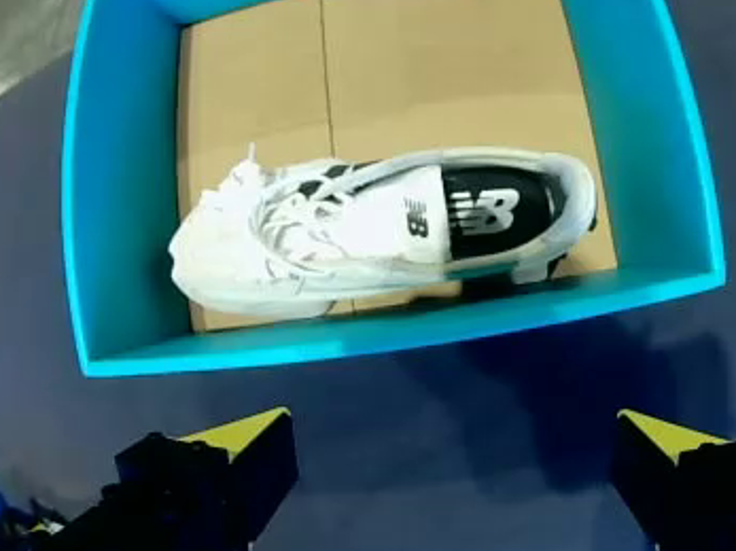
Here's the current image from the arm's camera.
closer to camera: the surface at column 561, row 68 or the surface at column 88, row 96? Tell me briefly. The surface at column 88, row 96 is closer.
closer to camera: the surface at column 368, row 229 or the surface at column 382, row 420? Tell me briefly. The surface at column 368, row 229 is closer.
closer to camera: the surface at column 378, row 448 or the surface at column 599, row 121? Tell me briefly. The surface at column 599, row 121 is closer.
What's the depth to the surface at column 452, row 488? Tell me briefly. Looks like 33.9cm.
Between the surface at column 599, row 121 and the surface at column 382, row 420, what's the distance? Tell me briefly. Just about 29.3cm.
